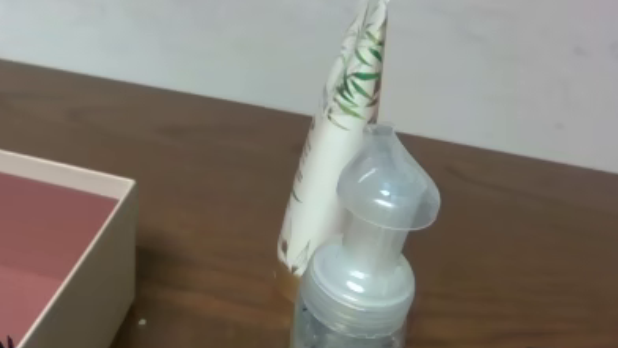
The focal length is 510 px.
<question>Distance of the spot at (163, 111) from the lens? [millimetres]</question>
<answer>547 millimetres.</answer>
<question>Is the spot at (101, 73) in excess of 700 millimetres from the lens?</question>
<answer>No.</answer>
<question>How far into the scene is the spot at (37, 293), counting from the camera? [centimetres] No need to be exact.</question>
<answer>30 centimetres.</answer>
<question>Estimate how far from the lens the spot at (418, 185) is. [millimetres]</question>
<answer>176 millimetres.</answer>
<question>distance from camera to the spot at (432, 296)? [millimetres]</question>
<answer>378 millimetres.</answer>
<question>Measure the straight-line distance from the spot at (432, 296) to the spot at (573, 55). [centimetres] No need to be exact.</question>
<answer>32 centimetres.</answer>
